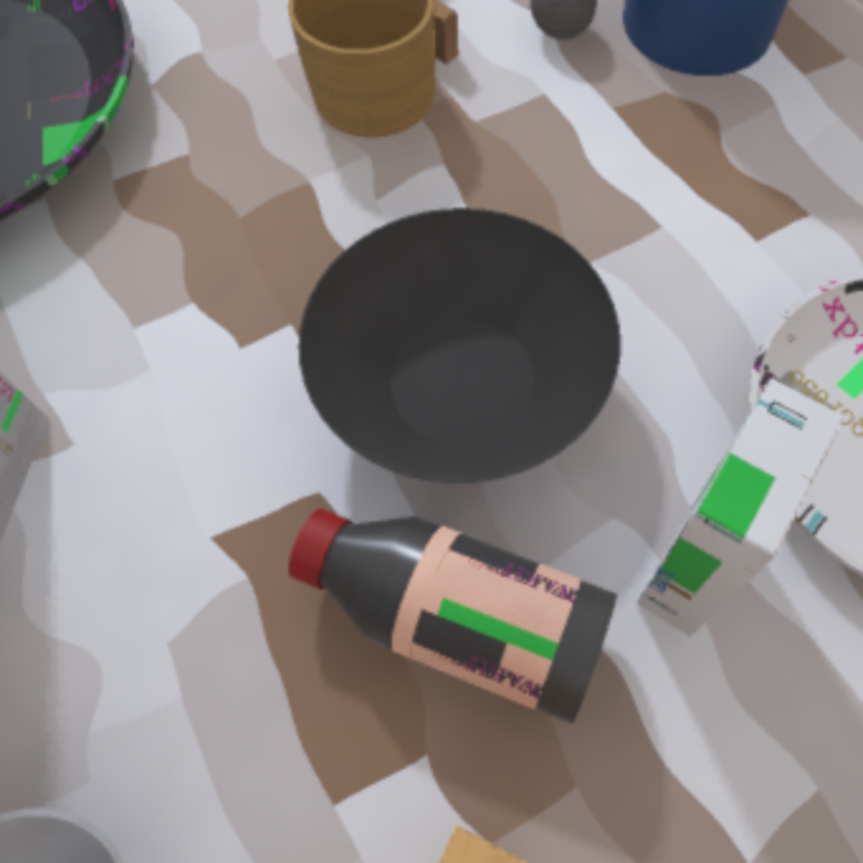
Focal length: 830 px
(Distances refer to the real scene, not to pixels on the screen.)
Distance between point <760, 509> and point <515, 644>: 10.2 centimeters
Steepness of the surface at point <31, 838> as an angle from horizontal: 58°
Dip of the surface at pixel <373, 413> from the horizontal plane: 45°
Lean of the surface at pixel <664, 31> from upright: 2°
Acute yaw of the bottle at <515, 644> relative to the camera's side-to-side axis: 24°
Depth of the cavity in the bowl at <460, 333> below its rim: 4.2 centimeters
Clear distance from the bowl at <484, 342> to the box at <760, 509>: 5.1 centimeters
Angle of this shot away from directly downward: 26°
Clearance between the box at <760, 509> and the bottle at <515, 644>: 1.3 centimeters
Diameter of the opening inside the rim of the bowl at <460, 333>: 13.7 centimeters
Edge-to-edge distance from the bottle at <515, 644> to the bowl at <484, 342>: 1.5 centimeters
